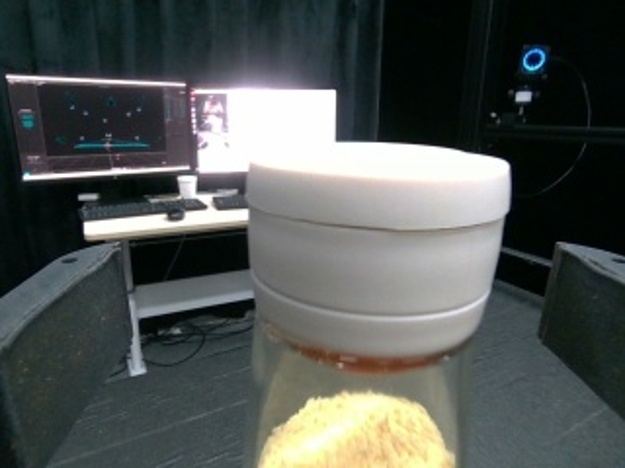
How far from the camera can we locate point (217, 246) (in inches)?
85.05

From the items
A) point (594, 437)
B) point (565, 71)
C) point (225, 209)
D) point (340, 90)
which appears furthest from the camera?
point (340, 90)

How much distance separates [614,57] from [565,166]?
0.900 ft

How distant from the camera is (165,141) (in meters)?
1.928

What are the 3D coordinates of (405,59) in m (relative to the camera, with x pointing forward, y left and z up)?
(1.454, -0.312, 0.594)

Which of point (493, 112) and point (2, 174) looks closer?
point (493, 112)

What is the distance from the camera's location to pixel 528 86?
1.199m

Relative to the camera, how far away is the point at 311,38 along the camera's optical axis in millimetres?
2308

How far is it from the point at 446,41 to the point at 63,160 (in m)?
1.524

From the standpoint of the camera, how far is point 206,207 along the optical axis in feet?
5.951

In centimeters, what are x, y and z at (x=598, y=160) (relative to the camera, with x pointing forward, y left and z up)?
(108.8, -71.1, 18.3)

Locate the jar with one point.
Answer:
[375, 293]

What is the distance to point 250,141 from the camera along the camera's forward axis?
2.069 metres

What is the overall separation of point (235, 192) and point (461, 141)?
3.916ft

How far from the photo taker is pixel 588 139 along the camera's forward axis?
1025mm

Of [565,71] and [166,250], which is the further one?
[166,250]

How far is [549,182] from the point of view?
3.950 ft

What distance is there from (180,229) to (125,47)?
1.025 m

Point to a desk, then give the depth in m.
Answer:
(143,225), 1.516 m
